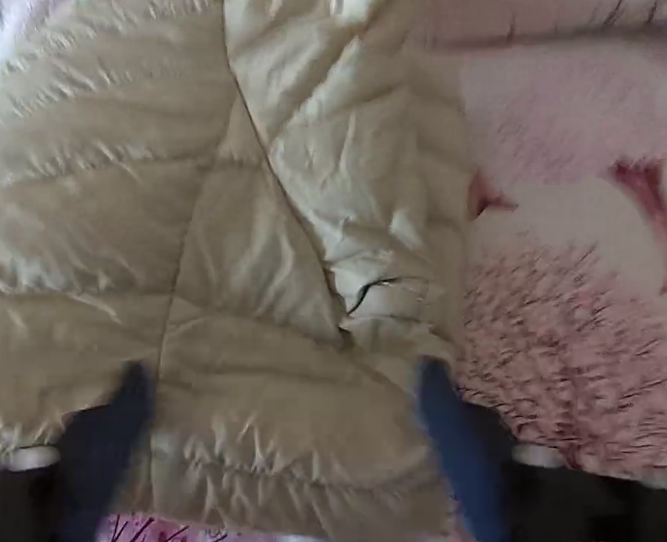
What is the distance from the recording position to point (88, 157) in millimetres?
154

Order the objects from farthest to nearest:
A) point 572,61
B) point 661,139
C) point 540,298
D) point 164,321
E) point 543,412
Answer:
point 572,61 → point 661,139 → point 540,298 → point 543,412 → point 164,321

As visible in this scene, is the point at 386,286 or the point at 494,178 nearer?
the point at 386,286

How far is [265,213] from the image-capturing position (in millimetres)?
151

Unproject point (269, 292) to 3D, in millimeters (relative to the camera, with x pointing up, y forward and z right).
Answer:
(-7, 141, -20)

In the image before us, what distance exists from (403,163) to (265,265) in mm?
62

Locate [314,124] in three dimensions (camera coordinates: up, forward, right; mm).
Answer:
(55, 164, -7)

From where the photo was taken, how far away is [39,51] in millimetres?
203

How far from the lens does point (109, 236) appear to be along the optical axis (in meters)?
0.14

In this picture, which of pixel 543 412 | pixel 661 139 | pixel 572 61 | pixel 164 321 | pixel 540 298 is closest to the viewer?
pixel 164 321

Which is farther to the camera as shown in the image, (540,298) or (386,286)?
(540,298)

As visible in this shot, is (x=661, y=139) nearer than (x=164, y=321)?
No

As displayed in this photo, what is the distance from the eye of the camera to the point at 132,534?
6.37 inches

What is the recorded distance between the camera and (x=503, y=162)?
26.6 centimetres

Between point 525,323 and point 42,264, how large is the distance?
0.20 meters

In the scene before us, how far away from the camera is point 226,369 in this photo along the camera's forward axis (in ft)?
0.41

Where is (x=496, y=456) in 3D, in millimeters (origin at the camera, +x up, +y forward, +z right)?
(-37, 82, 33)

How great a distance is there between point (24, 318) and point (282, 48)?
0.15 meters

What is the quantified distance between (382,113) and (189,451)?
0.443ft

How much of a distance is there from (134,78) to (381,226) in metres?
0.13

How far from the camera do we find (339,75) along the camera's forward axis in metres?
0.17

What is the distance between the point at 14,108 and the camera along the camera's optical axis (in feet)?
0.59

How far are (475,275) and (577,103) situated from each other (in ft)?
0.61
